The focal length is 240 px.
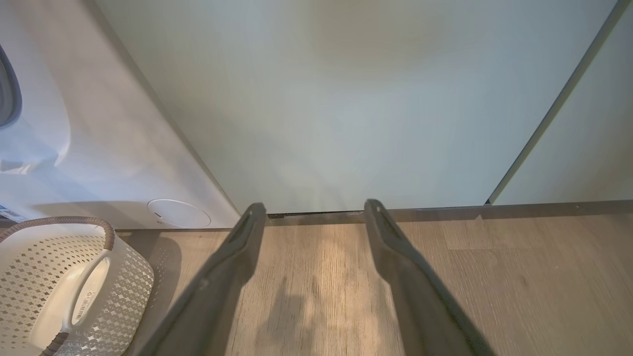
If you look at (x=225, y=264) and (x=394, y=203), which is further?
(x=394, y=203)

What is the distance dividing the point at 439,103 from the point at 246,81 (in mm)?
197

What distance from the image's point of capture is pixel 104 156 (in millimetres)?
323

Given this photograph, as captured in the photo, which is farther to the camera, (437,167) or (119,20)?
(437,167)

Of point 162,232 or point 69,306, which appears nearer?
point 69,306

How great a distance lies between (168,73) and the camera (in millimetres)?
226

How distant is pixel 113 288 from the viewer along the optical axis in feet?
1.180

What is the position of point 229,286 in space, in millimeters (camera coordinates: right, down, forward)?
(-27, 33, 74)

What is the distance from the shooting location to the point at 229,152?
1.022 feet

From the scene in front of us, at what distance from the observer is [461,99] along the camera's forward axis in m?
0.243

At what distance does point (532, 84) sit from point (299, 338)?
1.472 feet

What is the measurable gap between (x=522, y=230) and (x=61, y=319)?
90.5 cm

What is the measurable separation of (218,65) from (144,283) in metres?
0.430

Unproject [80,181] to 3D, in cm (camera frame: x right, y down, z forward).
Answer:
(-38.3, 0.3, 37.3)

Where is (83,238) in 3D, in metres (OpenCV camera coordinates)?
(-0.431, 0.109, 0.423)

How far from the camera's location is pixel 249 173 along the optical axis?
0.344m

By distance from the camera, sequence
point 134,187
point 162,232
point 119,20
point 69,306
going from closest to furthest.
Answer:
1. point 119,20
2. point 69,306
3. point 134,187
4. point 162,232

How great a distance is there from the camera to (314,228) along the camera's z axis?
0.499 metres

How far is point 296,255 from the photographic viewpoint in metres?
0.467

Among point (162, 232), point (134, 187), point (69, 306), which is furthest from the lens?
point (162, 232)

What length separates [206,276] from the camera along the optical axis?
71 mm

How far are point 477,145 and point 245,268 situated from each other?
1.028ft

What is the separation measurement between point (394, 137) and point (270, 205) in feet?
0.765
